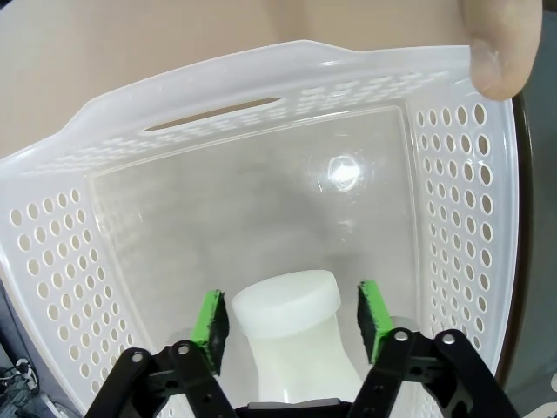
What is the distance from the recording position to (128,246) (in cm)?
17.1

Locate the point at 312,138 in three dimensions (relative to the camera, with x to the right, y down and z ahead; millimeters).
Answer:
(18, -38, 160)

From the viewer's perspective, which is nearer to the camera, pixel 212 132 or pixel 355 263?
pixel 212 132

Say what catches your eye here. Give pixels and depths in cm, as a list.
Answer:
- flask (287,300): 13.4 cm

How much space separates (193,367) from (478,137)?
13.6 cm

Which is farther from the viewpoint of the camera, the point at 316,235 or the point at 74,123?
the point at 316,235

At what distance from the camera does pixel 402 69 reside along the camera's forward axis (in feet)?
0.29

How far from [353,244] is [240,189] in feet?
0.23

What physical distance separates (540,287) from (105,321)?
30.8cm

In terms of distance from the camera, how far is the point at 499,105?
8.7 centimetres

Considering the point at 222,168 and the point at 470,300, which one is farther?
the point at 222,168

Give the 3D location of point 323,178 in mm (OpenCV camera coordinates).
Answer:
(24, -19, 165)

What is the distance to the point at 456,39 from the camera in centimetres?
14.5

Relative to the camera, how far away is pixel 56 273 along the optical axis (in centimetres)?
12.7

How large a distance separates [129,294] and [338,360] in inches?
5.11

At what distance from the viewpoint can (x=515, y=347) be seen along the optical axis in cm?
19.3

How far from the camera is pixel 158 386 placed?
97 millimetres

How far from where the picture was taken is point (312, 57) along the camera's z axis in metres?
0.08
